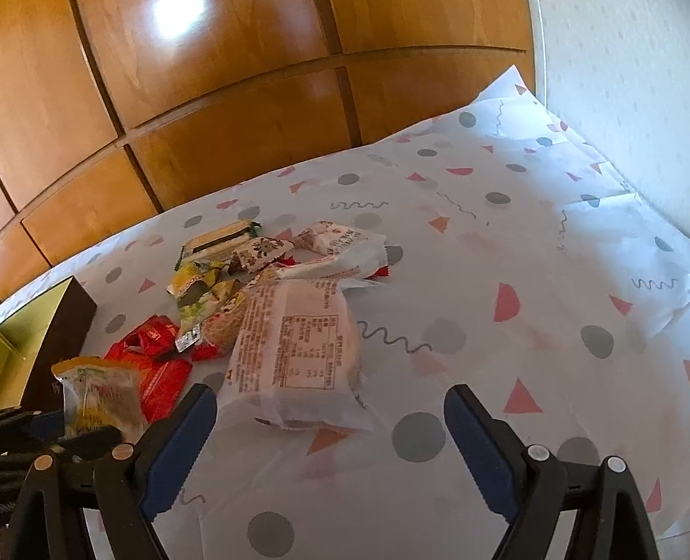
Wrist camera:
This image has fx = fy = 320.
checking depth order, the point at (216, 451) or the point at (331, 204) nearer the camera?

point at (216, 451)

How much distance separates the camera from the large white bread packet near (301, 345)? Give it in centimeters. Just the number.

16.7

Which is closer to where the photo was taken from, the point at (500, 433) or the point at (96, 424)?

point at (500, 433)

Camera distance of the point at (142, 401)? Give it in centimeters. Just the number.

19.4

